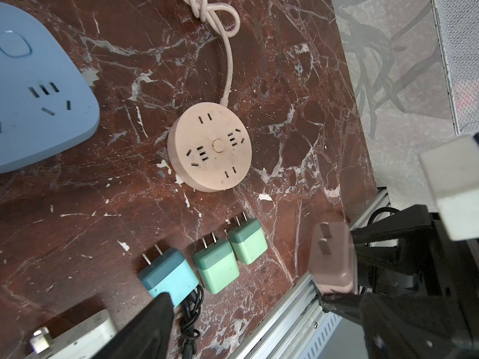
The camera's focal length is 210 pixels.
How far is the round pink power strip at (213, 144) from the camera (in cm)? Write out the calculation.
True size ~ 10.3 cm
Edge pixels: (181, 178), (239, 119)
Size in the image = sqrt((239 - 181)**2 + (178 - 119)**2) = 83 px
Depth = focal length * true size / size in the image = 210 * 10.3 / 83 = 26.1 cm
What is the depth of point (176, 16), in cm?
26.6
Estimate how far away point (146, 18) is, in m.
0.242
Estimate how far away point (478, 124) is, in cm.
42.0
